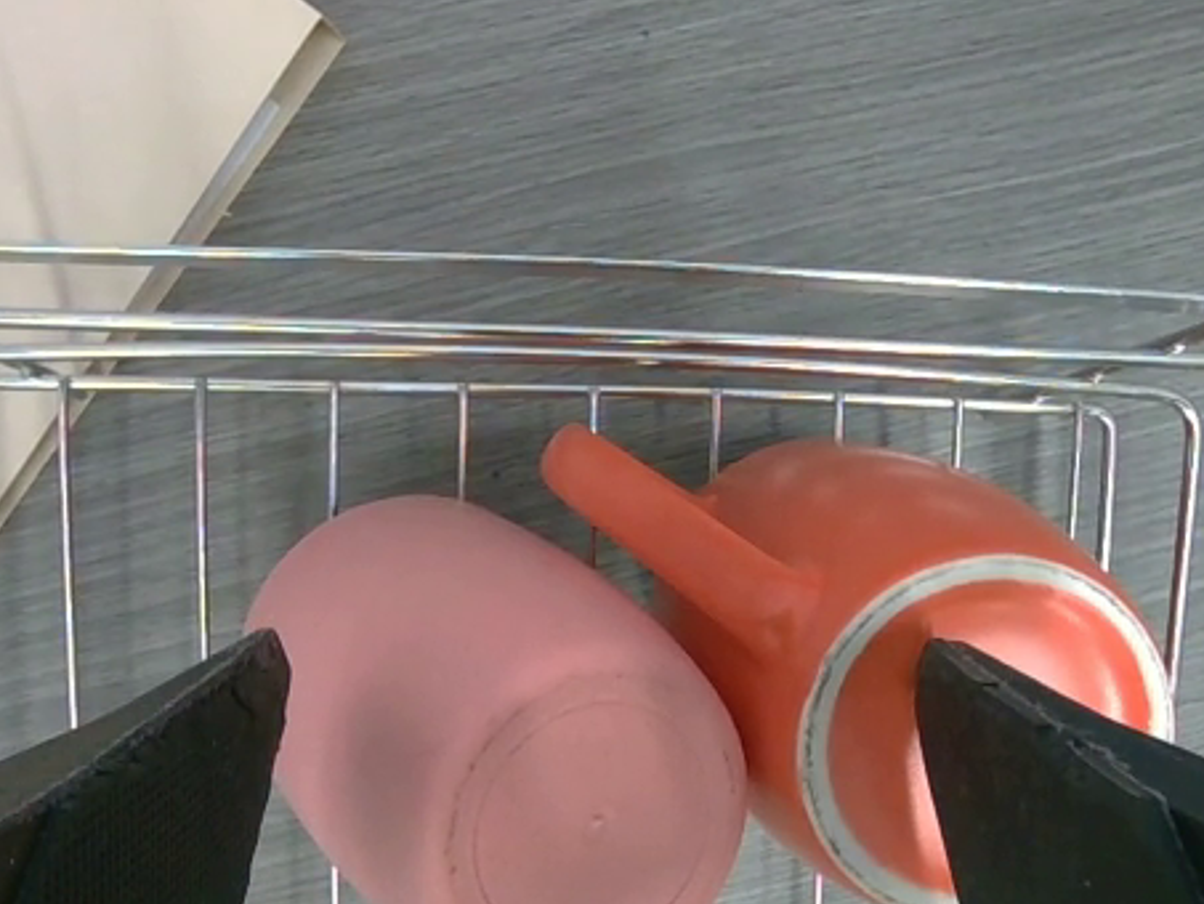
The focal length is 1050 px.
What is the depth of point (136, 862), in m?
0.10
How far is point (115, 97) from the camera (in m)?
0.25
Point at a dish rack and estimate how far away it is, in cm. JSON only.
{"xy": [1067, 392], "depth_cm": 27.2}
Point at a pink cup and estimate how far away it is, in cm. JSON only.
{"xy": [511, 764], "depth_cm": 14.2}
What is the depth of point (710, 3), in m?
0.27
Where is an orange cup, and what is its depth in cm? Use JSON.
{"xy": [811, 567], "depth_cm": 16.0}
